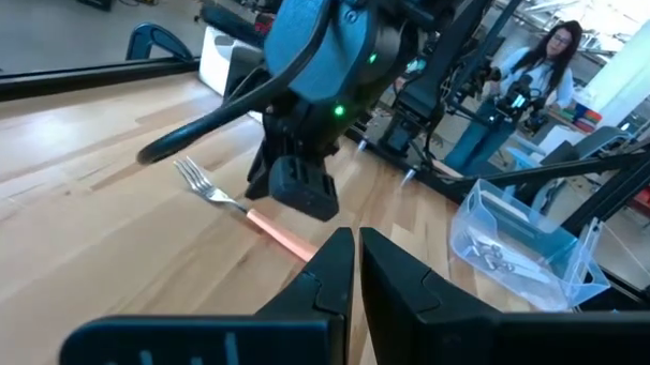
Between the surface at 594,119 and the surface at 341,295, what's closest to the camera?
[A] the surface at 594,119
[B] the surface at 341,295
[B]
So how far away from us is the surface at 467,276 in this picture?
[A] 157.2 cm
[B] 47.3 cm
[C] 70.6 cm
[D] 105.4 cm
[B]
How much distance separates the camera from the surface at 134,193?
[A] 14.8 cm
[B] 32.0 cm
[B]
If I drew a straight line from the surface at 341,295 to the surface at 644,110, how long would it be?
[A] 834.7 cm
[B] 478.0 cm
[B]
What distance is the surface at 644,110 from the camera at?
[A] 200.2 cm
[B] 65.8 cm
[C] 349.3 cm
[D] 114.8 cm
[C]
Which is closer to the camera if you compare the surface at 212,230 and the surface at 620,67?
[A] the surface at 620,67
[B] the surface at 212,230
[B]
The surface at 212,230 to the surface at 467,276, how far?
[A] 56.6 cm
[B] 93.1 cm
[C] 153.2 cm
[D] 34.4 cm
[D]
In the actual world, the surface at 594,119 is how far from the surface at 134,193?
[A] 1939.7 cm
[B] 434.8 cm
[C] 918.3 cm
[B]
